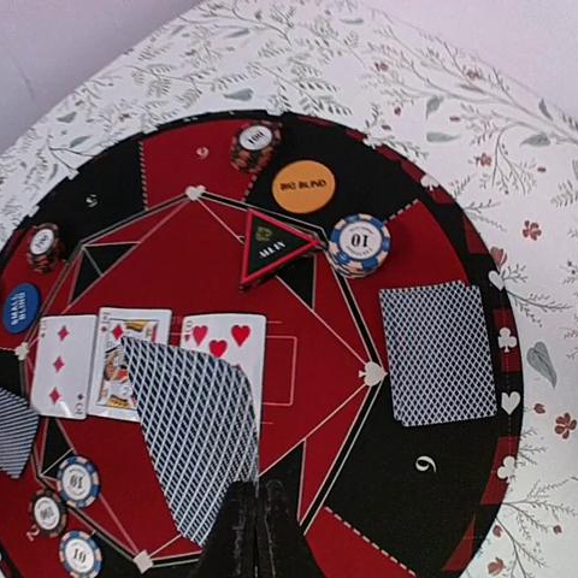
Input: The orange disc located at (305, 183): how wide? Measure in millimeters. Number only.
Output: 48
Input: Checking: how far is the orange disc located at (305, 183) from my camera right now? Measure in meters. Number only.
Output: 0.309
